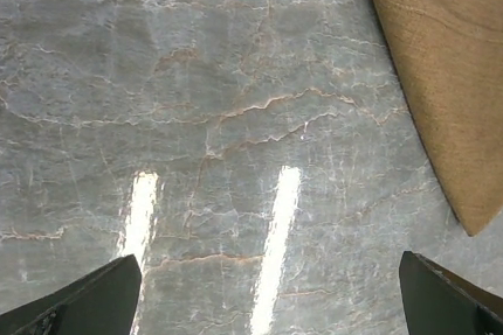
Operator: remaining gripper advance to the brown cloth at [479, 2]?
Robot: Roughly 27.7cm
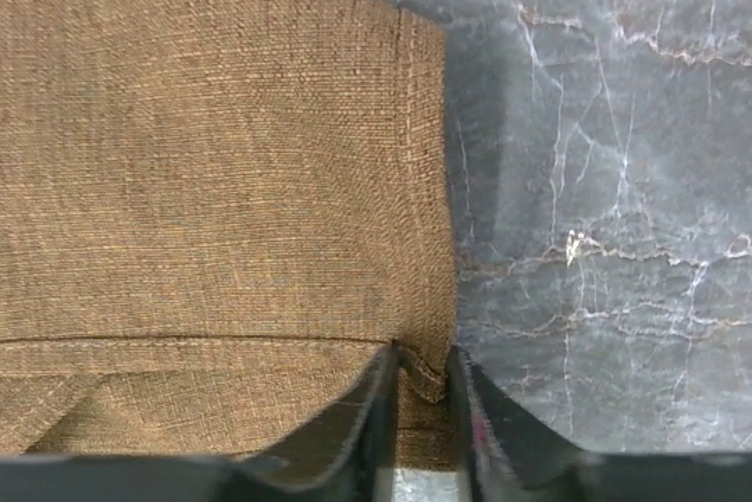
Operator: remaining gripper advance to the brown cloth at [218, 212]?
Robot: Roughly 2.6cm
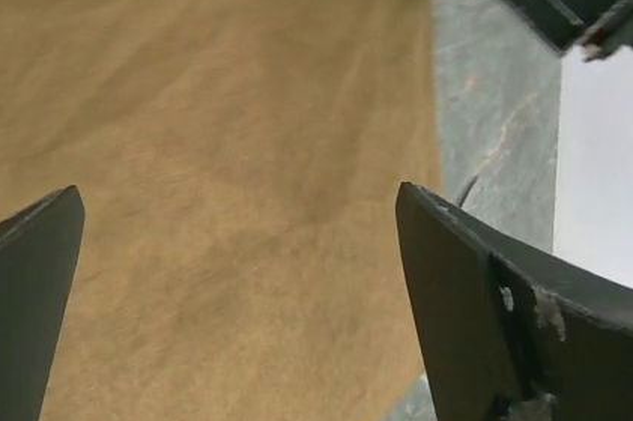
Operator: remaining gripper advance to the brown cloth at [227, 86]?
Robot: Roughly 18.9cm
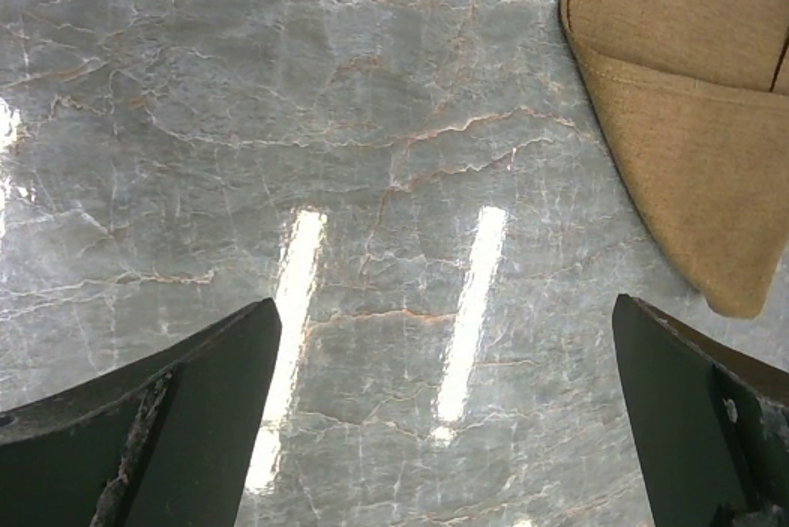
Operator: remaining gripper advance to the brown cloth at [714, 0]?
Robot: Roughly 26.4cm
